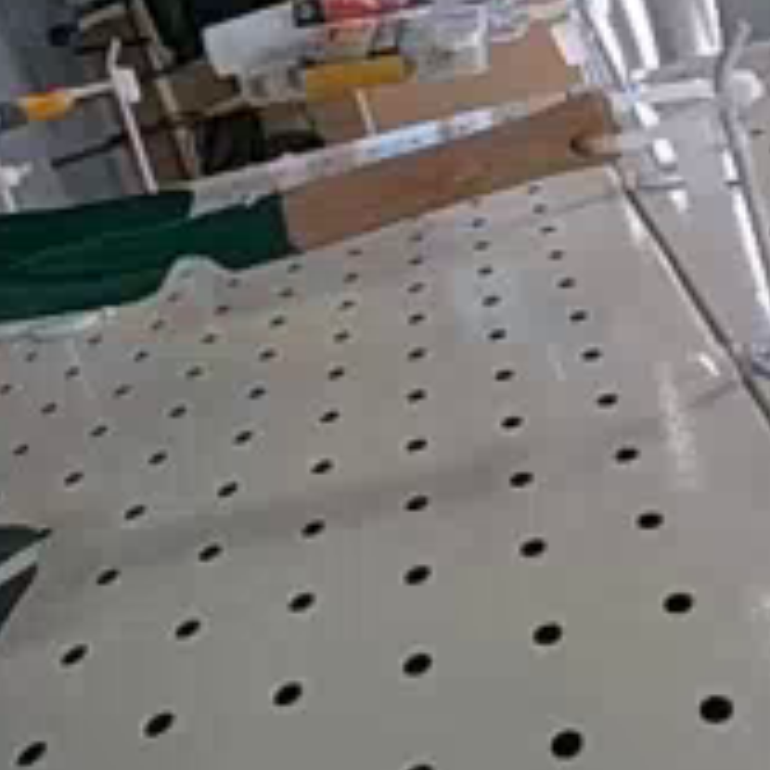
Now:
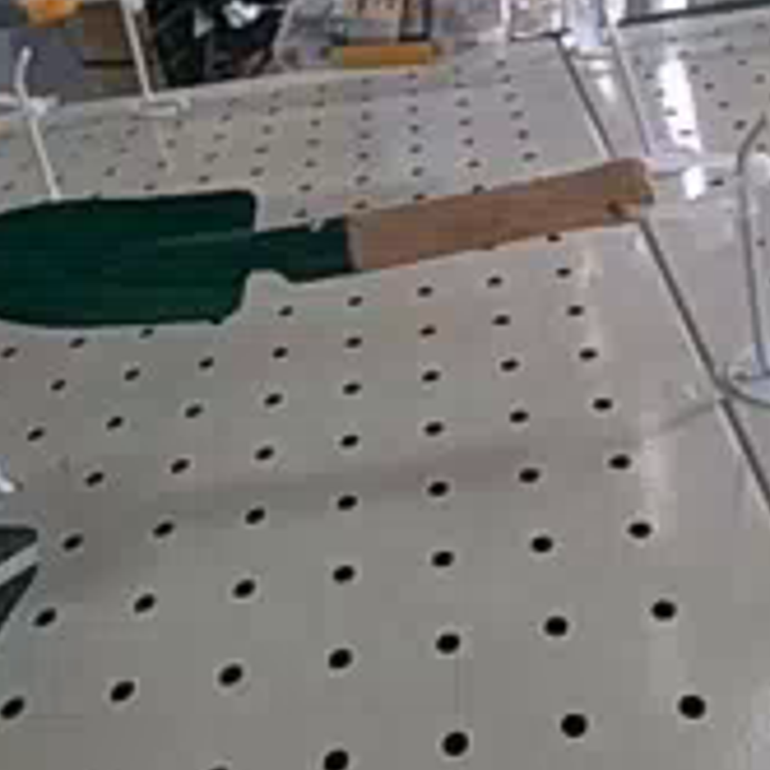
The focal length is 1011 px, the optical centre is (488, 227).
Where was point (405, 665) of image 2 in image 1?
[365, 693]
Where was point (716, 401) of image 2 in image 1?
[737, 381]
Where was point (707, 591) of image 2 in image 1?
[731, 578]
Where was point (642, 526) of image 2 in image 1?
[651, 517]
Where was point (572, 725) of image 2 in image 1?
[565, 744]
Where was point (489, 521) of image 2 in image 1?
[472, 531]
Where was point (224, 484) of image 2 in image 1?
[180, 525]
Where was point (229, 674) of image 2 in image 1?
[159, 722]
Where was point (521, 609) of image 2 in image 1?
[507, 620]
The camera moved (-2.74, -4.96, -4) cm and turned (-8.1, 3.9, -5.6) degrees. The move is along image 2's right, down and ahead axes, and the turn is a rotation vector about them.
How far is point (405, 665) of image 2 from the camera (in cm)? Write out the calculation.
Same point in image 1: (365, 693)
Lens distortion: small
With the camera's turn undone = (365, 693) rotated by (8.1, -3.9, 5.6) degrees = (266, 517)
Shift in y = 517 − 665 = -148 px
Pixels from centre = 517 − 227 = 290 px
Depth = (focal length × move down − pixels from centre × move ahead) ÷ shift = (1011 × (-4.96) − 290 × (-4)) ÷ (-148) = (-5014.56 − (-1160)) ÷ (-148) = -3854.56 ÷ (-148) = 26.0 cm
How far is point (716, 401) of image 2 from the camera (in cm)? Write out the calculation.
Same point in image 1: (737, 381)
Lens distortion: small
With the camera's turn undone = (737, 381) rotated by (8.1, -3.9, 5.6) degrees = (654, 255)
Shift in y = 255 − 401 = -146 px
Pixels from centre = 255 − 227 = 28 px
Depth = (focal length × move down − pixels from centre × move ahead) ÷ shift = (1011 × (-4.96) − 28 × (-4)) ÷ (-146) = (-5014.56 − (-112)) ÷ (-146) = -4902.56 ÷ (-146) = 33.6 cm
